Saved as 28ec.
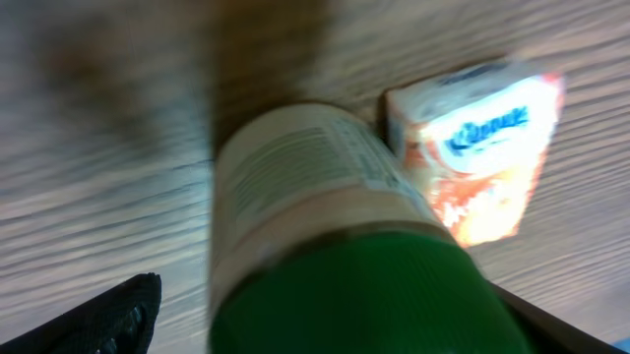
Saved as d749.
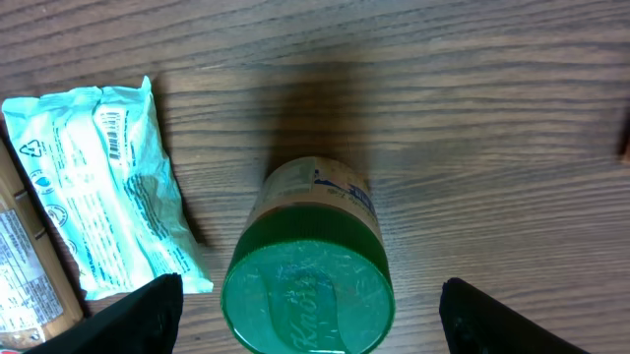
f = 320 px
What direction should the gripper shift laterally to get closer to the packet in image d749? left
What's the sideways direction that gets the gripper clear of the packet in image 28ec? left
